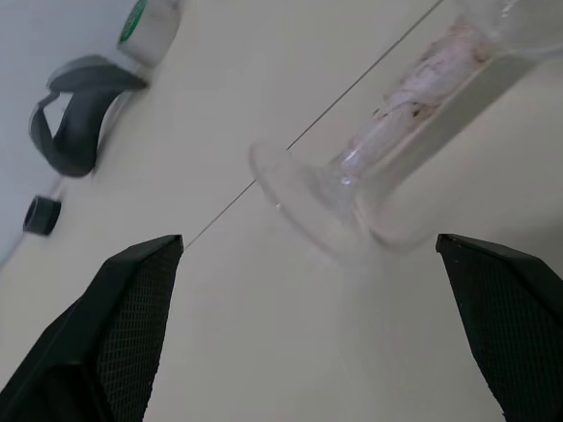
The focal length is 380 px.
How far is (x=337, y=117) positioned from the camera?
0.702 ft

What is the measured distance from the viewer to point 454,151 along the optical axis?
0.509ft

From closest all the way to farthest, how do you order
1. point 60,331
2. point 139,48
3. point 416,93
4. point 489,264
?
point 60,331, point 489,264, point 416,93, point 139,48

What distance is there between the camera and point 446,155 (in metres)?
0.157

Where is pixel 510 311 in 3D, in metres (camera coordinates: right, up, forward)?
(0.044, -0.019, 0.073)

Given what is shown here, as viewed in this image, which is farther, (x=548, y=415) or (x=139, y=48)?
(x=139, y=48)

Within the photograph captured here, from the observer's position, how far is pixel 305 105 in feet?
0.786

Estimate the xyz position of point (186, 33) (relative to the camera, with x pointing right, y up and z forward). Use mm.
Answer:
(-118, 221, 466)

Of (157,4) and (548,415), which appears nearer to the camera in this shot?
(548,415)

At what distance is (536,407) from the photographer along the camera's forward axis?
0.067 metres

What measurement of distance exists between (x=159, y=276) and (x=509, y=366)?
0.241 feet

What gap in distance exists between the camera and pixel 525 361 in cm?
6.9

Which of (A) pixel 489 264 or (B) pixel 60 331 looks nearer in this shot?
(B) pixel 60 331

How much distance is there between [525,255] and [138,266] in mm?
78

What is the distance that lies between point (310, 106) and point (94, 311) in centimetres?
19.8

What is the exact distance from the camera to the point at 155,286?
81mm

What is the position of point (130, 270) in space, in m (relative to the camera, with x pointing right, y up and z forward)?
(-0.029, -0.011, 0.071)

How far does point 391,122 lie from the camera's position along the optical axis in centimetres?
17.2

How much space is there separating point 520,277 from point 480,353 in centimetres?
2.3

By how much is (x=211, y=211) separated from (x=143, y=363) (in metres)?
0.210

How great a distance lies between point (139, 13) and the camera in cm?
47.1

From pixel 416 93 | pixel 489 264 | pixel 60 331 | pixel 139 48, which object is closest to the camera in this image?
pixel 60 331

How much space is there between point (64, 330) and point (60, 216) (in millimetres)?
650
